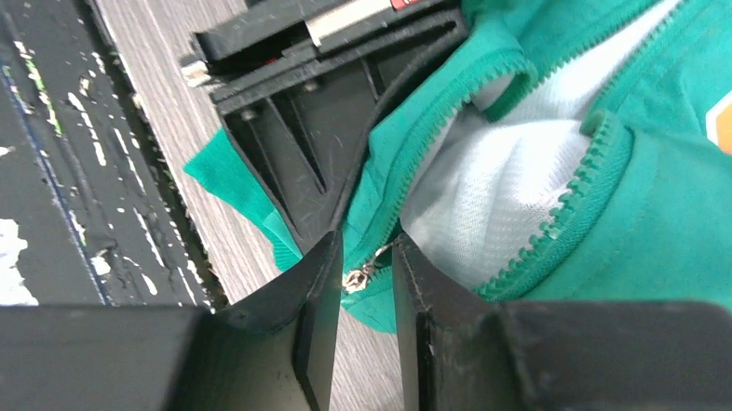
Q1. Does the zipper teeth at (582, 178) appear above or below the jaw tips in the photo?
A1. Above.

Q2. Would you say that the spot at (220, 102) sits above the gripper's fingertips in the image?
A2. Yes.

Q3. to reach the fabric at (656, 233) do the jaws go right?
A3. Yes.

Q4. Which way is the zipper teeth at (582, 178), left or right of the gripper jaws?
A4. Right.

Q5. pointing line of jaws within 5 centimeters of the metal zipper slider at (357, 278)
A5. Yes.

